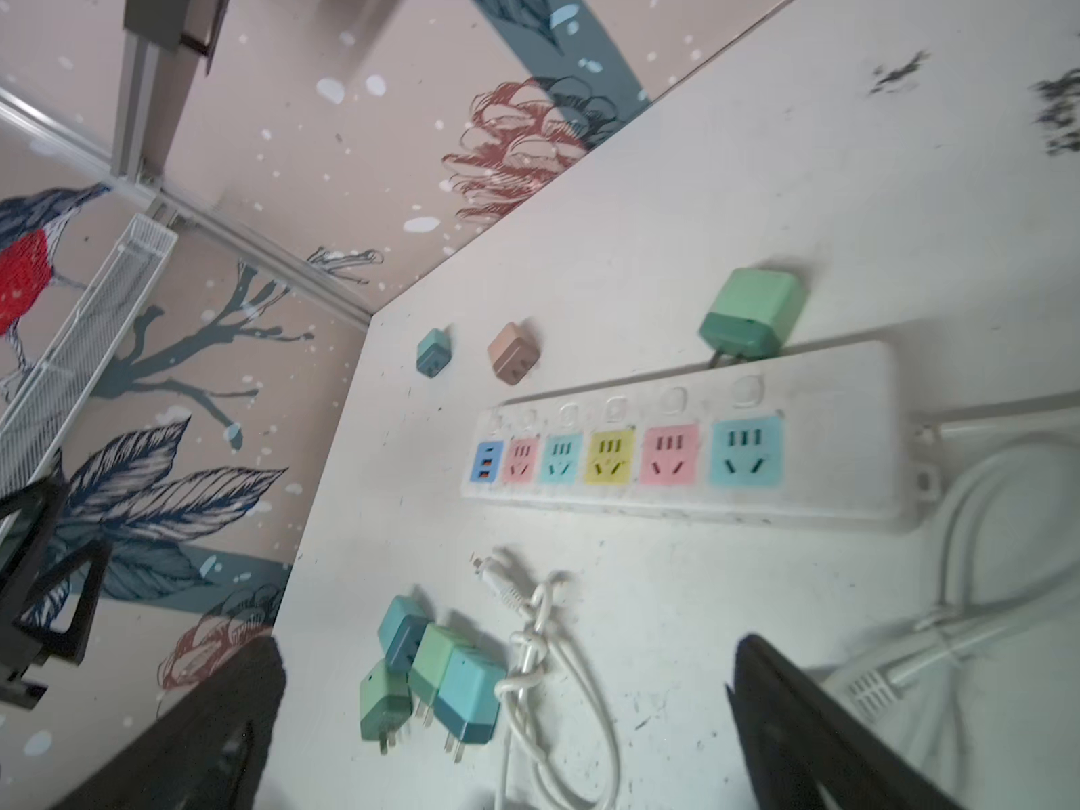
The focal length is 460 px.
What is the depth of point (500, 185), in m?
0.633
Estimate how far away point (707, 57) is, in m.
0.455
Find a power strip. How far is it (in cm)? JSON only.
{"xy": [772, 441], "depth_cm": 22.3}
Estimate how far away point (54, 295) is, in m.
0.633
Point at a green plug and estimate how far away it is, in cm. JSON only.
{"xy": [759, 303], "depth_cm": 26.1}
